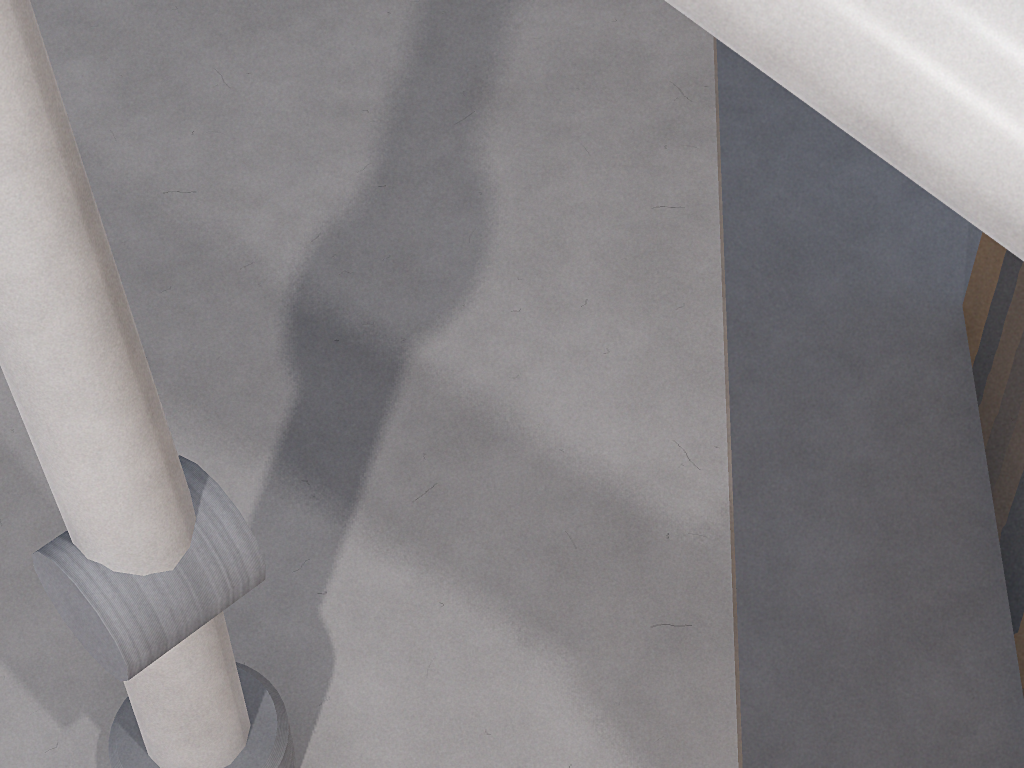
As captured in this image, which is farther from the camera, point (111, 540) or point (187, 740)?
point (187, 740)

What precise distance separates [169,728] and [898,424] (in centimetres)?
118.9

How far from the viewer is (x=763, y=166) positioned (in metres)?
1.962

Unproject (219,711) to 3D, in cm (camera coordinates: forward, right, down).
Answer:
(65.1, -10.9, 12.2)

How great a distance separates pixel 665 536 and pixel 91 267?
0.365 m

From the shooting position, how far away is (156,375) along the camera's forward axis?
2.807 feet

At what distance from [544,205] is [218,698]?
14.83 inches

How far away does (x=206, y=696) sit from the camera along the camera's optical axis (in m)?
0.638

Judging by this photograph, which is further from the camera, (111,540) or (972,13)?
(111,540)

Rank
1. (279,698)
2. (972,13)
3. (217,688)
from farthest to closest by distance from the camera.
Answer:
(279,698) → (217,688) → (972,13)

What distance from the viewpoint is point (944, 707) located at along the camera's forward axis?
1.514 m

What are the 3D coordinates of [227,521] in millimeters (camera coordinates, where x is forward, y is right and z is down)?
(590, -96, 46)

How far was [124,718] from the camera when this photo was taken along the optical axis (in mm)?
693

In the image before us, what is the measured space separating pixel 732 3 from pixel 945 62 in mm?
36

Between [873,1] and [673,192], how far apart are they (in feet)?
2.170

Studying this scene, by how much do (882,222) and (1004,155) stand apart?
1661 mm

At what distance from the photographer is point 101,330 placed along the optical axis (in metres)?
0.508

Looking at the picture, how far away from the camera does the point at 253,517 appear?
0.799 meters

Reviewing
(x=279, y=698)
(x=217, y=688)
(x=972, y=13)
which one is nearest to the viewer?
(x=972, y=13)

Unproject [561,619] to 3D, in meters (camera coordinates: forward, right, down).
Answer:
(0.762, 0.022, 0.103)

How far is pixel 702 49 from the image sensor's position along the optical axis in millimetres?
1015

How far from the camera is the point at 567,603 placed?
0.768 m

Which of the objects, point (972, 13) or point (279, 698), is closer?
point (972, 13)
